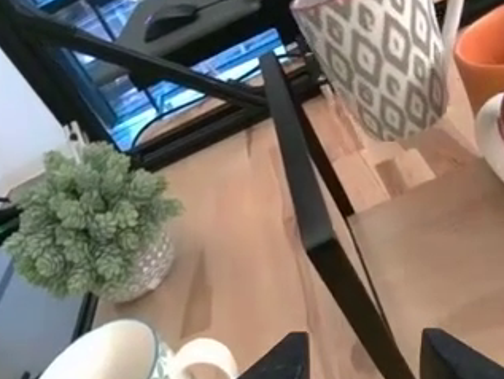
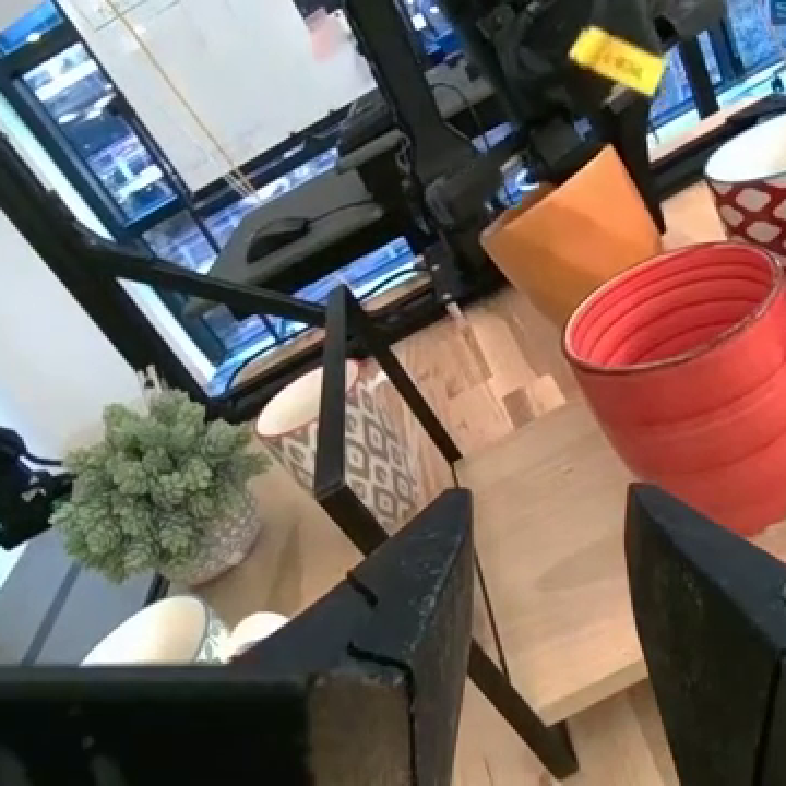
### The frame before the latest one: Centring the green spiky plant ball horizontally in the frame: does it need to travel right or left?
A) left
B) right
B

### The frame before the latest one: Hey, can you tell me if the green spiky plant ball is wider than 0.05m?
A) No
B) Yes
B

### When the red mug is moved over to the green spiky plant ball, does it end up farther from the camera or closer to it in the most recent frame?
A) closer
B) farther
B

